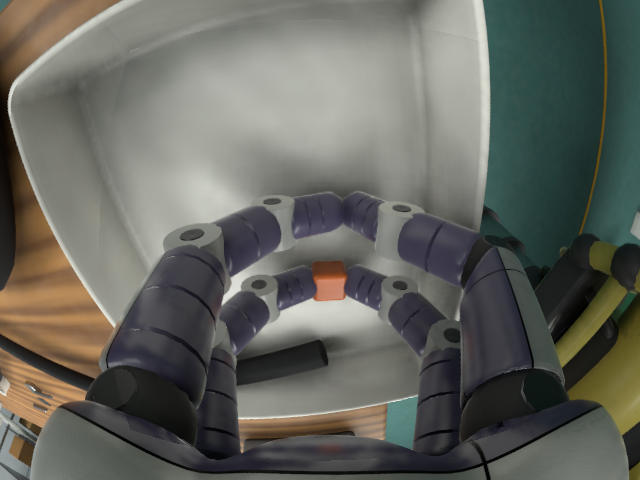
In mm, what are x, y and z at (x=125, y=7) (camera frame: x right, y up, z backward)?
(-77, 92, -64)

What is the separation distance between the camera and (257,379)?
0.251 meters

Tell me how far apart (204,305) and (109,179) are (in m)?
0.156

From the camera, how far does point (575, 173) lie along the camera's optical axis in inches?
43.63

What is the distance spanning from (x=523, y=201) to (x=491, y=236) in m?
1.467

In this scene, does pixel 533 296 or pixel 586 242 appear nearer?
pixel 533 296

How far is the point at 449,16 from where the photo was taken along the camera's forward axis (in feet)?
0.308

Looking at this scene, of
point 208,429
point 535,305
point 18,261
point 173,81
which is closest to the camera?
point 535,305

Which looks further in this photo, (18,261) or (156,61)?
(18,261)

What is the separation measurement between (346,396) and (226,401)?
0.166m

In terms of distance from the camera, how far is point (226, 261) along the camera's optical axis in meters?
0.122

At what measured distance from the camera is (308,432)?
17.18 inches

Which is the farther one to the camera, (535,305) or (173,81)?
(173,81)

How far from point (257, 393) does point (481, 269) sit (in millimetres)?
248

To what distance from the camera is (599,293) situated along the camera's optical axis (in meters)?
0.207

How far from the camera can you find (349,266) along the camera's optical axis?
0.728 feet

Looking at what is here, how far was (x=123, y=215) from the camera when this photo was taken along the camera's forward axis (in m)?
0.179

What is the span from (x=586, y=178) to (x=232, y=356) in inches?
78.02

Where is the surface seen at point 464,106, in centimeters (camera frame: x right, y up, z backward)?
(6.9, 6.4, -11.2)

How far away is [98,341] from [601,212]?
99.30 inches

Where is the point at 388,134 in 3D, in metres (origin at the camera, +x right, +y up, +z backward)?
(0.044, 0.068, -0.168)

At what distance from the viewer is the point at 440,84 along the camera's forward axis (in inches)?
5.03

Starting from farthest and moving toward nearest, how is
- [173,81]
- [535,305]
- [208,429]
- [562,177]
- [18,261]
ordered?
[562,177]
[18,261]
[173,81]
[208,429]
[535,305]
